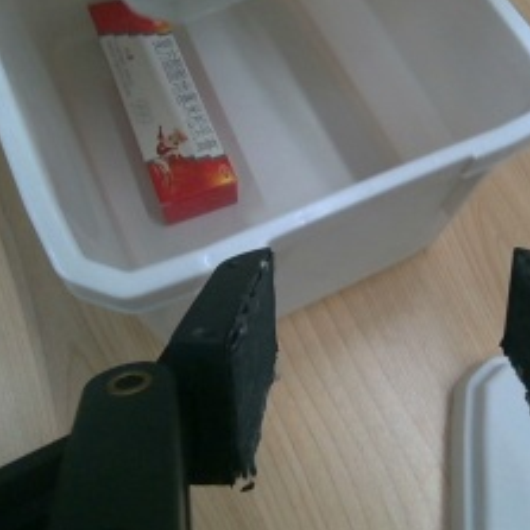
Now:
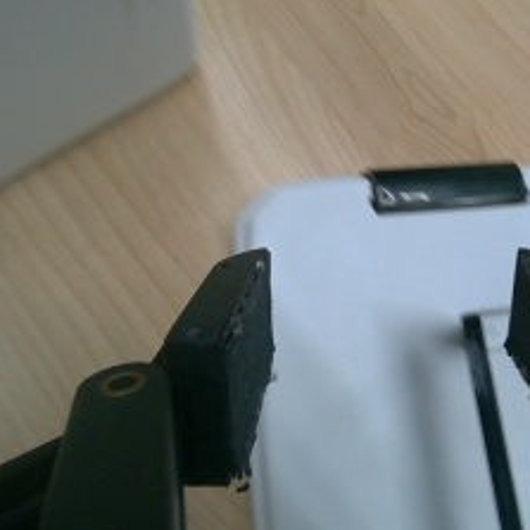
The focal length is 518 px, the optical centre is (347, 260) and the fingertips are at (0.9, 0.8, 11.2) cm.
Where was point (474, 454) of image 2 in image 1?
out of view
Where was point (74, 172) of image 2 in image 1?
[331, 315]
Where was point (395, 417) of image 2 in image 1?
out of view
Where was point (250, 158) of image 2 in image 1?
[467, 321]
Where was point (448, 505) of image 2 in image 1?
out of view
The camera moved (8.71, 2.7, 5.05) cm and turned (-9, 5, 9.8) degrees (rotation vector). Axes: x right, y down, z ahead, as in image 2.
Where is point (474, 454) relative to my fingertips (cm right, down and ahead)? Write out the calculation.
Match in image 1: out of view, so can't triangulate
Depth ~ 19.2 cm
Right of the camera = (x - centre x) * depth / focal length = (474 - 347) * 19.2 / 518 = 4.7 cm
Down from the camera = (y - centre y) * depth / focal length = (454 - 260) * 19.2 / 518 = 7.2 cm
Offset = (right, down, depth) - fingertips = (4.7, 7.2, 19.2) - (0.9, 0.8, 11.2) = (3.8, 6.4, 8.0) cm
Between the fingers? no
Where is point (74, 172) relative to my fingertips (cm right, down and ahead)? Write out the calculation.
Match in image 1: (331, 315)
Lens distortion: small
Corrected for the turn = (331, 315) rotated by (9, -5, -9.8) degrees = (289, 240)
Shift in x = 289 - 74 = 215 px
Pixels from centre = 289 - 347 = -58 px
Depth = (focal length * move right - pixels from centre * move ahead) / shift = (518 * 8.71 - (-58) * 5.05) / 215 = (4511.78 - (-292.9)) / 215 = 4804.68 / 215 = 22.3 cm
Right of the camera = (x - centre x) * depth / focal length = (74 - 347) * 22.3 / 518 = -11.8 cm
Down from the camera = (y - centre y) * depth / focal length = (172 - 260) * 22.3 / 518 = -3.8 cm
Offset = (right, down, depth) - fingertips = (-11.8, -3.8, 22.3) - (0.9, 0.8, 11.2) = (-12.7, -4.6, 11.1) cm
Between the fingers? no
